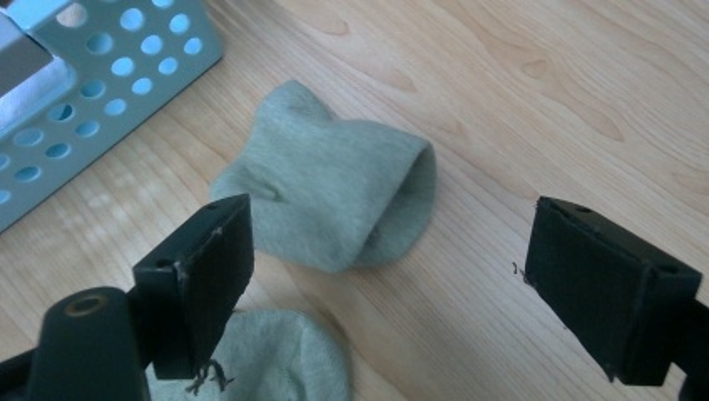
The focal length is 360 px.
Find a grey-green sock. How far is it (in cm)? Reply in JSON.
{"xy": [335, 176], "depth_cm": 14.5}
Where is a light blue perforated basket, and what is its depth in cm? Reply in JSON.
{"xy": [134, 47], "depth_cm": 14.8}
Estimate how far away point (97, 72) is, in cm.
14.3
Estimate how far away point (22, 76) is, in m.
0.116
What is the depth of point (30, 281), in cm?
16.3
